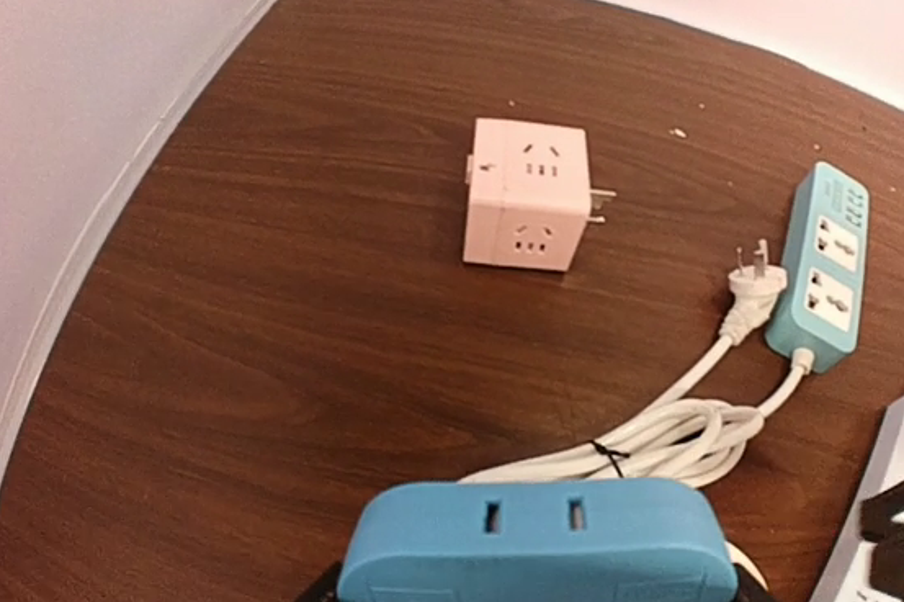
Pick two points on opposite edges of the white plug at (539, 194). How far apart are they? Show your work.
Physical span ≈ 7.7 cm
Edge pixels: (533, 267), (545, 125)
Span in the image = √((545 - 533)² + (267 - 125)²) = 143 px
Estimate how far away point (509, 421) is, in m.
0.27
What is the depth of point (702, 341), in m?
0.31
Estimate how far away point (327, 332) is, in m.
0.27
